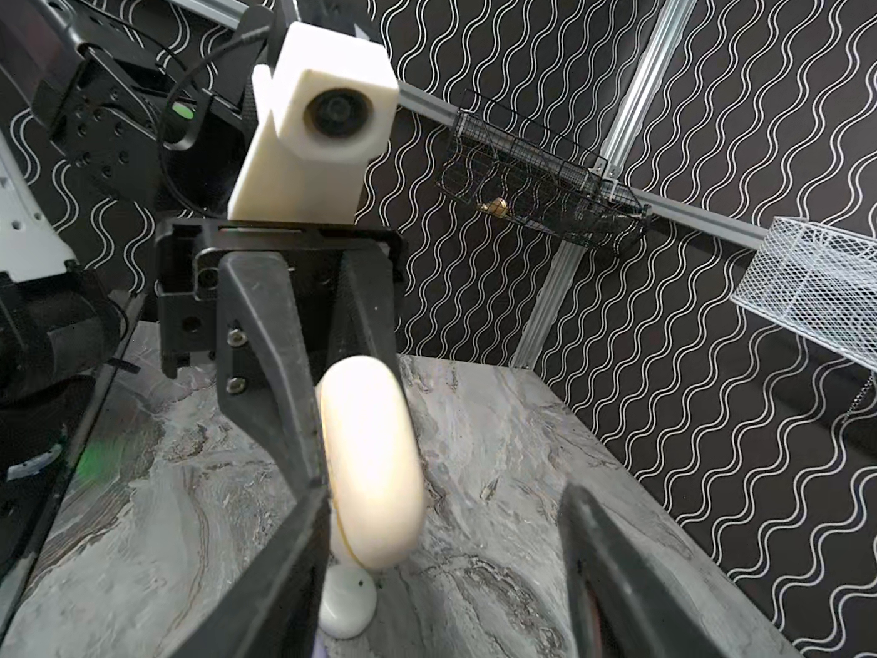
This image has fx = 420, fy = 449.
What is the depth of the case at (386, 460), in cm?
11.2
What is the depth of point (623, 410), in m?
0.75
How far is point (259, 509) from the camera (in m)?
0.38
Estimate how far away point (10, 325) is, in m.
0.27
